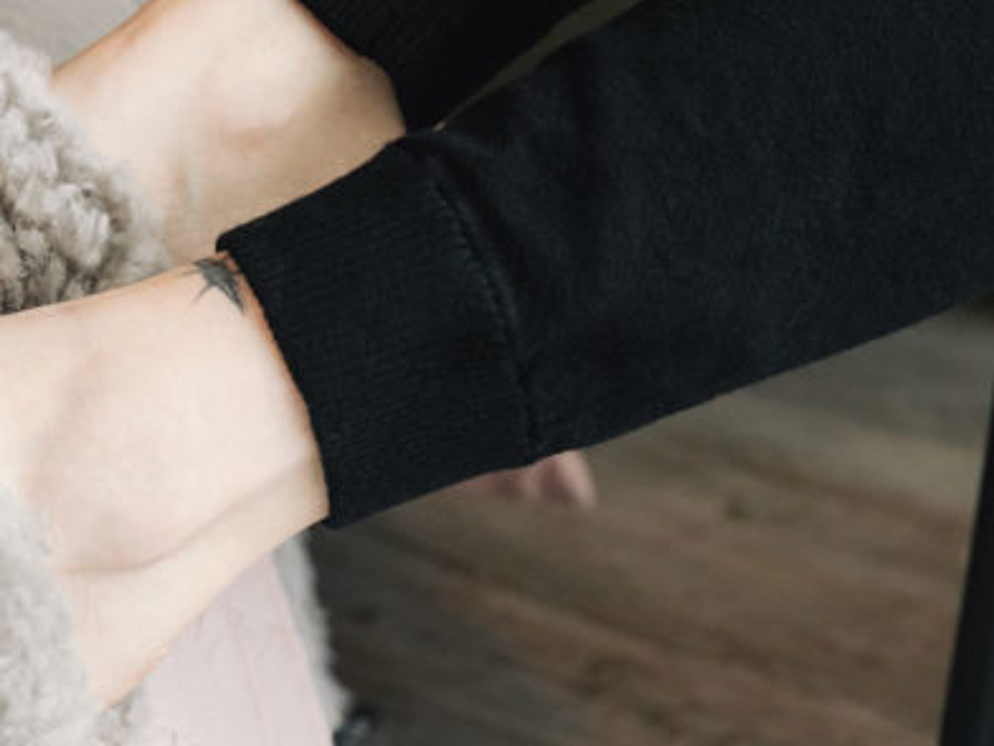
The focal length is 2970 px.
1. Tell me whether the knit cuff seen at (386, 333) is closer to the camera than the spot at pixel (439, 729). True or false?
True.
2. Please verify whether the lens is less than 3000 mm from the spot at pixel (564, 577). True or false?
True.
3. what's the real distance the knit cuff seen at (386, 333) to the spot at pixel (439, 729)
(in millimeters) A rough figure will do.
487 mm.
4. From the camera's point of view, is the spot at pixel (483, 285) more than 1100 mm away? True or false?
False.
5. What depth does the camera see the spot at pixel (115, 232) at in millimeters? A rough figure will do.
815 mm.
